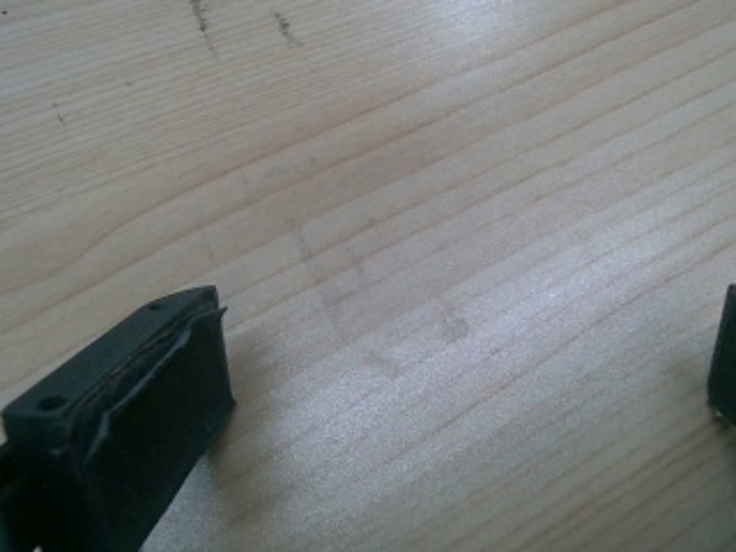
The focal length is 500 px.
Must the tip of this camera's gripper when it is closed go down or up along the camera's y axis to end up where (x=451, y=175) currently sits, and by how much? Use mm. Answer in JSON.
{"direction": "up", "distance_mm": 32}

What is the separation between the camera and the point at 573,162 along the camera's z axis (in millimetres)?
117

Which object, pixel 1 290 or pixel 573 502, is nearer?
pixel 573 502

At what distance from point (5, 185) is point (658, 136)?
16.1 cm

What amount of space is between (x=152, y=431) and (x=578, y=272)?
8.5 centimetres

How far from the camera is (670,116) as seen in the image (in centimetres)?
12.1

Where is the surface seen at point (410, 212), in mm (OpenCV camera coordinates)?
(10, -15, 115)

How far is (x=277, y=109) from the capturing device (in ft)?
0.433

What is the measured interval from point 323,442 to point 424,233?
0.049 m

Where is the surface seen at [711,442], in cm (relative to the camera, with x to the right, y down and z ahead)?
(6.5, 3.1, 8.8)

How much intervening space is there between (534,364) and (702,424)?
3.3cm

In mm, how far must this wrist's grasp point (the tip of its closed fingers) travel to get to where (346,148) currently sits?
48

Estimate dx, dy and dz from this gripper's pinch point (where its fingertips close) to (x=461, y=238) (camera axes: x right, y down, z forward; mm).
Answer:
(1, -16, -1)

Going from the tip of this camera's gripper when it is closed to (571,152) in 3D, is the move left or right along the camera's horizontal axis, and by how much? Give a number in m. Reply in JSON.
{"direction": "right", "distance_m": 0.030}

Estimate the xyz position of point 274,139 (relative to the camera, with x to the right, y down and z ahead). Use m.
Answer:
(-0.023, -0.034, 0.128)

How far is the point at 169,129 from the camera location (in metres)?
0.132

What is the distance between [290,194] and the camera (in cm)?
12.0

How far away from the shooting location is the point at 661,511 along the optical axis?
0.084 metres

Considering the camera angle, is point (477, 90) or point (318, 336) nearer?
point (318, 336)

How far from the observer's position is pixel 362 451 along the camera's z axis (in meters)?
0.094

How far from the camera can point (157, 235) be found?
119 millimetres

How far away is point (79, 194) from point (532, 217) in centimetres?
10.8

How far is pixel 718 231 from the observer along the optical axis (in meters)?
0.106

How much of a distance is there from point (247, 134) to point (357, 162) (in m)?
0.030
